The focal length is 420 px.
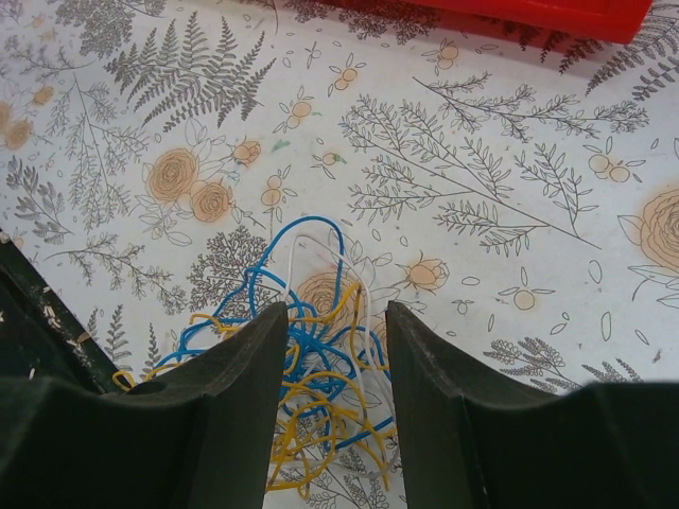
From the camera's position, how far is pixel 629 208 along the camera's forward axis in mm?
191

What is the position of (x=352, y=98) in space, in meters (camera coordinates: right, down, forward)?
(0.008, -0.098, 0.254)

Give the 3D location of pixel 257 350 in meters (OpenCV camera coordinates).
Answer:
(-0.019, 0.021, 0.098)

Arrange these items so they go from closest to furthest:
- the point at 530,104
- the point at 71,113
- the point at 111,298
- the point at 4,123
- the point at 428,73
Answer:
the point at 530,104 → the point at 428,73 → the point at 111,298 → the point at 71,113 → the point at 4,123

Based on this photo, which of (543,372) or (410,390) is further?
(543,372)

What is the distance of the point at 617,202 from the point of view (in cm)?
19.3

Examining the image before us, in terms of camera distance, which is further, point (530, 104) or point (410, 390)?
point (530, 104)

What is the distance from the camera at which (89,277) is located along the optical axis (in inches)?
10.95

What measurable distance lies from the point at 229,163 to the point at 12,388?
25.0 centimetres

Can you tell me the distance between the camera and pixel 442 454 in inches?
2.72

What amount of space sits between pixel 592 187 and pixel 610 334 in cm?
7.0

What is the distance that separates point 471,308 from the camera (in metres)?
0.20

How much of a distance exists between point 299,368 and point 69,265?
0.19 meters

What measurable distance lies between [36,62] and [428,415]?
45.4 cm

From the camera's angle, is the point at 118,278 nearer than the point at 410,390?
No

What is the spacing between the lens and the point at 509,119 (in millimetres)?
220

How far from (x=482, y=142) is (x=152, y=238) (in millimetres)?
210

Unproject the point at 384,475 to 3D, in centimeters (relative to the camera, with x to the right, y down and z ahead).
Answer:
(2.1, 10.0, 19.1)

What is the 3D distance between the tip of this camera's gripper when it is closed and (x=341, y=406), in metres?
0.08

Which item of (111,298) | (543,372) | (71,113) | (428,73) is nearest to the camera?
(543,372)

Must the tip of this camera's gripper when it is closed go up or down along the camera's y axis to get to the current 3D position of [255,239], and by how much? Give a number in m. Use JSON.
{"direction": "up", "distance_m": 0.031}

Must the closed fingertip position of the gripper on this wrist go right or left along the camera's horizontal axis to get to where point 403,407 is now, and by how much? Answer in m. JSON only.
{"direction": "right", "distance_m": 0.018}

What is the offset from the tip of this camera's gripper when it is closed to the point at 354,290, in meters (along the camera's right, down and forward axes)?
(0.009, -0.003, 0.071)

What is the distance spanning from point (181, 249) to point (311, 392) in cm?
12.4

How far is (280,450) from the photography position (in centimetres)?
20.7

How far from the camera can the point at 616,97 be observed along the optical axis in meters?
0.21

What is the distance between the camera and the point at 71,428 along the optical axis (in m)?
0.04
